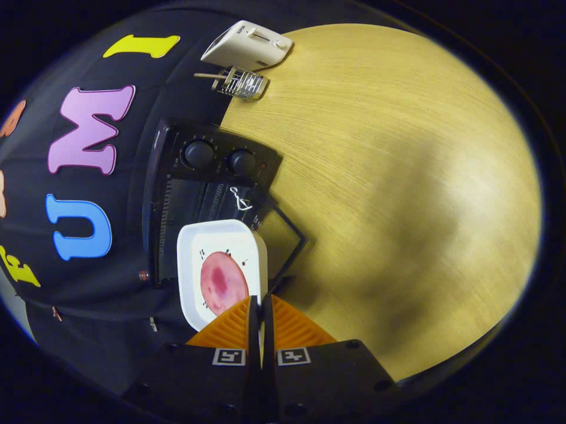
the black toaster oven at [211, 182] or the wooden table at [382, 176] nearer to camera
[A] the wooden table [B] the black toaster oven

[A] the wooden table

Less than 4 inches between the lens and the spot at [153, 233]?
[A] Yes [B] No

[B] No

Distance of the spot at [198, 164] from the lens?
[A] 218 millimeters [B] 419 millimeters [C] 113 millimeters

[A] 218 millimeters

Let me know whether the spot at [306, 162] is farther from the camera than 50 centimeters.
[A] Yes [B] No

[B] No

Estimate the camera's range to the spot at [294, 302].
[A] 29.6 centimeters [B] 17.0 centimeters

[A] 29.6 centimeters

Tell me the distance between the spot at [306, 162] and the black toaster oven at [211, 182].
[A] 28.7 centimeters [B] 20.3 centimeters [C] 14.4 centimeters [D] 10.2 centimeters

[C] 14.4 centimeters

